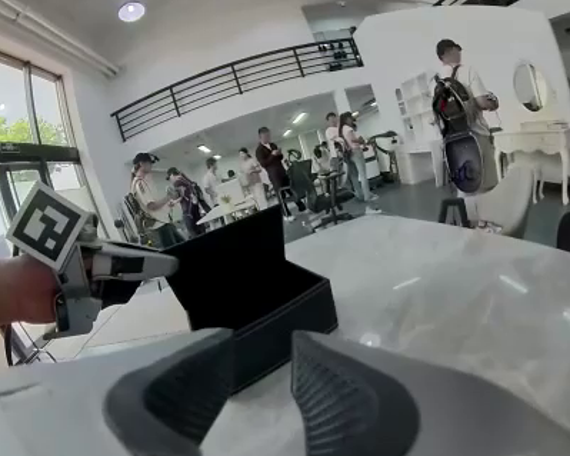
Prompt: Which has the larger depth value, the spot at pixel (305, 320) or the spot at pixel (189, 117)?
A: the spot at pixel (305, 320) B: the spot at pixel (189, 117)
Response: B: the spot at pixel (189, 117)

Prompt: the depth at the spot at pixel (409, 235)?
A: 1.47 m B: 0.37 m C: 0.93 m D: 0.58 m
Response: D: 0.58 m

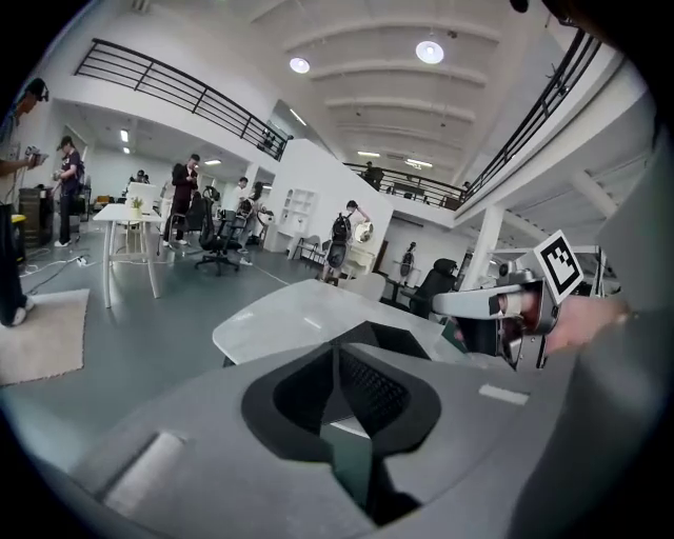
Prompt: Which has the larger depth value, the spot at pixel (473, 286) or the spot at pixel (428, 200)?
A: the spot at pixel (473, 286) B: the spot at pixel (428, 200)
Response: B: the spot at pixel (428, 200)

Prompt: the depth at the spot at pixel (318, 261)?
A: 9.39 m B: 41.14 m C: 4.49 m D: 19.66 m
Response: C: 4.49 m

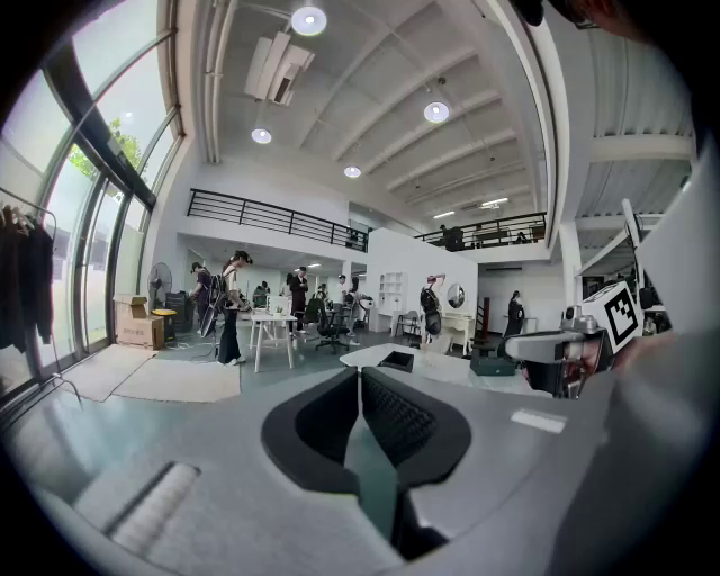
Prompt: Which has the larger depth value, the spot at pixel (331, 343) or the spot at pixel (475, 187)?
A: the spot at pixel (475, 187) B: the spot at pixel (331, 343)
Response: A: the spot at pixel (475, 187)

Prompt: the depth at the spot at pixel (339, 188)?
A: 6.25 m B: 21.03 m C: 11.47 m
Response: A: 6.25 m

